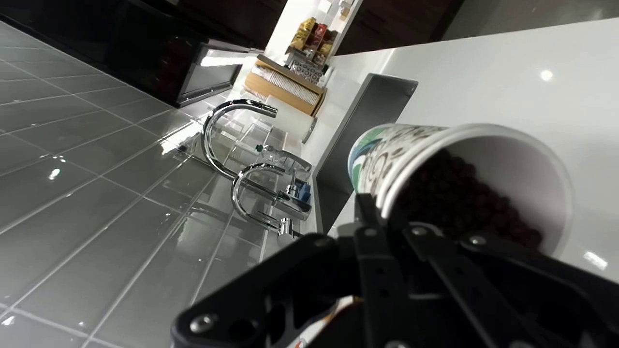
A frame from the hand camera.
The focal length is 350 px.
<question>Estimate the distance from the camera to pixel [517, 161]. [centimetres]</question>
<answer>16.4cm</answer>
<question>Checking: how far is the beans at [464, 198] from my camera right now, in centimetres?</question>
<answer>19.8cm</answer>
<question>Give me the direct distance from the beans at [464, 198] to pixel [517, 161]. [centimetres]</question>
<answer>4.0cm</answer>
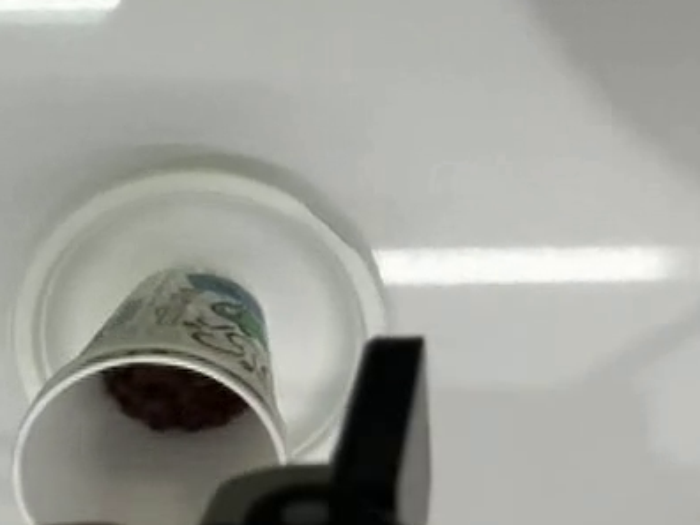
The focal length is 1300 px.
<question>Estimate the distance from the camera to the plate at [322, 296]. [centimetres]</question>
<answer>54.8cm</answer>
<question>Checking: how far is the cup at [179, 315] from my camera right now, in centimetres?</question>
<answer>47.8cm</answer>
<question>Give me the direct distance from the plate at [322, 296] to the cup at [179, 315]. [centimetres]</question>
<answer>8.6cm</answer>
